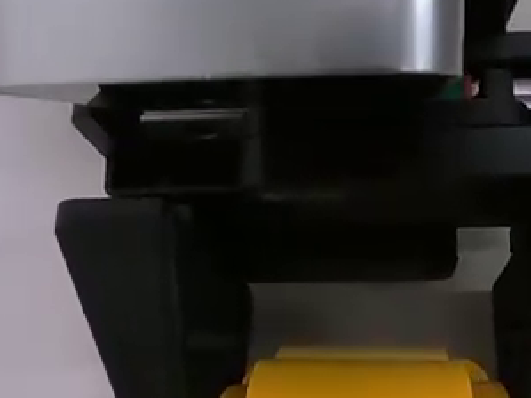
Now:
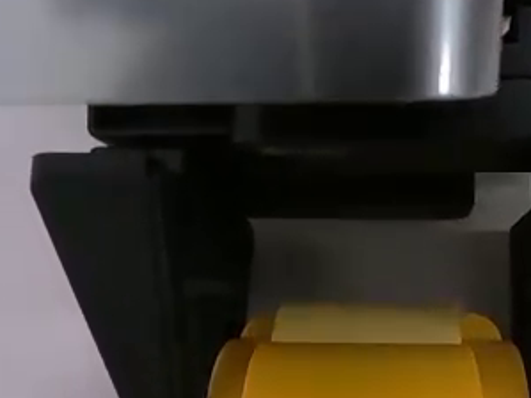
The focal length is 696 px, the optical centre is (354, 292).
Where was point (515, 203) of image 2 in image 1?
[495, 261]
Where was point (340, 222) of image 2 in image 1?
[335, 287]
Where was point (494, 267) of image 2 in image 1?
[479, 324]
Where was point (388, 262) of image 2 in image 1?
[380, 321]
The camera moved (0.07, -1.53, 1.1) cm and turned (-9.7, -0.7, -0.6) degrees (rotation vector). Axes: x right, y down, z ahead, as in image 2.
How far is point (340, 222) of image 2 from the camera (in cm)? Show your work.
Same point in image 1: (335, 287)
Lens distortion: small
With the camera's turn undone = (335, 287) rotated by (9.7, 0.7, 0.6) degrees = (344, 168)
Shift in y = 168 − 222 = -54 px
Pixels from centre = 168 − 292 = -124 px
Depth = (focal length × move down − pixels from centre × move ahead) / shift = (696 × (-1.53) − (-124) × 1.1) / (-54) = (-1064.88 − (-136.4)) / (-54) = -928.48 / (-54) = 17.2 cm
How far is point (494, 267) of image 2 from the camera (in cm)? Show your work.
Same point in image 1: (479, 324)
Lens distortion: small
With the camera's turn undone = (479, 324) rotated by (9.7, 0.7, 0.6) degrees = (489, 207)
Shift in y = 207 − 267 = -60 px
Pixels from centre = 207 − 292 = -85 px
Depth = (focal length × move down − pixels from centre × move ahead) / shift = (696 × (-1.53) − (-85) × 1.1) / (-60) = (-1064.88 − (-93.5)) / (-60) = -971.38 / (-60) = 16.2 cm
